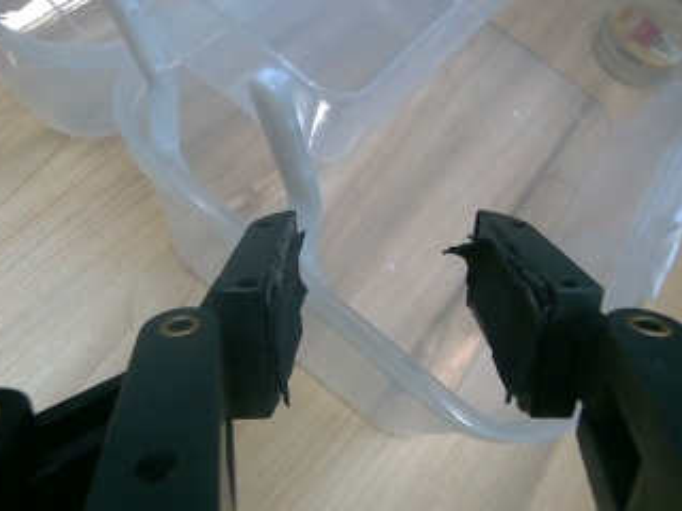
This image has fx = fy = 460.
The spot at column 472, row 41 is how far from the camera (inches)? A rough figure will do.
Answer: 14 inches
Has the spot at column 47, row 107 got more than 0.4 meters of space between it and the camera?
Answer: no
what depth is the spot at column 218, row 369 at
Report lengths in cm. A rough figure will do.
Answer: 7 centimeters
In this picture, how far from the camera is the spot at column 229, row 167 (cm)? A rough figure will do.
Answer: 27 centimeters
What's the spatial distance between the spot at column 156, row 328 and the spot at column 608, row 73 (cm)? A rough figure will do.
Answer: 42 centimeters
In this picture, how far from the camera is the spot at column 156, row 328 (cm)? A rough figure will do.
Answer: 7 centimeters
